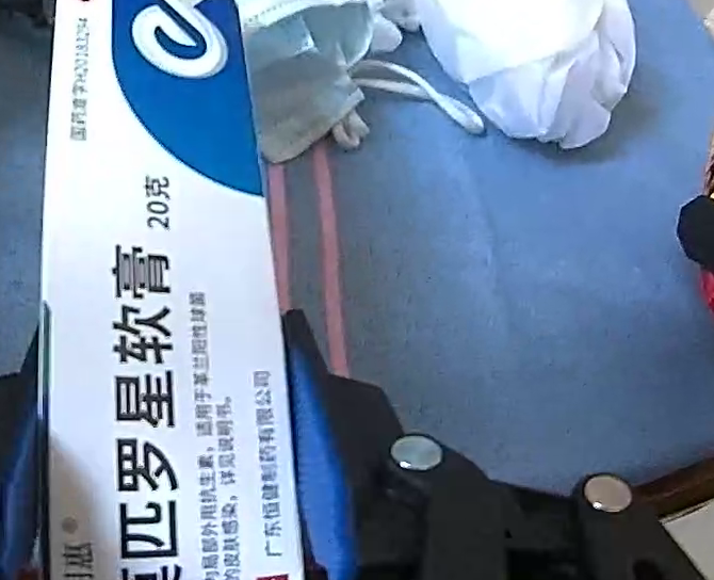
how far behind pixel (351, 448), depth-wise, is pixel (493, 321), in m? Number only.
0.096
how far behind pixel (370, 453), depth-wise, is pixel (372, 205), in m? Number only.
0.104
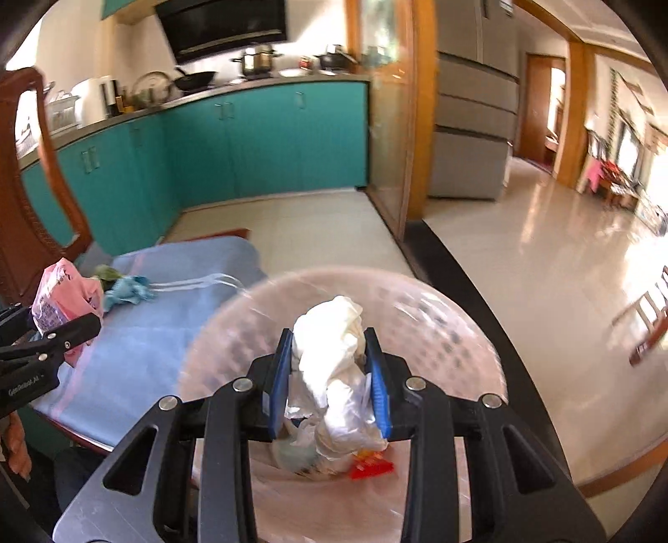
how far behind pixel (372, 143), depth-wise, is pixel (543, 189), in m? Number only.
0.646
